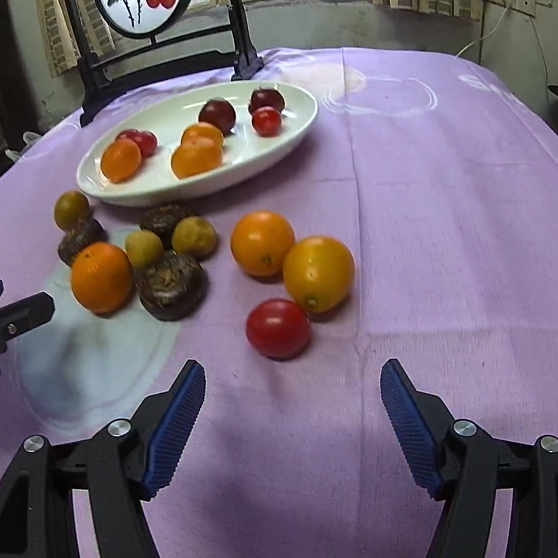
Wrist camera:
Relative to the purple cloth seen at column 506, row 284, tell me if the orange seen at column 100, row 272 is right or left in the image. left
Assuming the white plate seen at column 241, row 144 stays put, should the purple cloth seen at column 506, row 284 be carried down or up in the picture to reach it? up
If the white plate seen at column 241, row 144 were pushed to the purple cloth seen at column 506, row 284, would it move closer to the viewer or farther from the viewer? closer
With the red cherry tomato seen at column 279, row 333 as reference, answer right or left: where is the orange seen at column 100, row 272 in the image? left
Does the purple cloth seen at column 506, row 284 appear to the left or to the right of the white plate seen at column 241, row 144 in the frame? right
With the gripper fingers opening to 10mm, is the red cherry tomato seen at column 279, row 333 narrow enough to fit between them? Reply YES or NO. NO
relative to the camera, is the white plate seen at column 241, row 144 farther or closer than the orange seen at column 100, row 272? farther
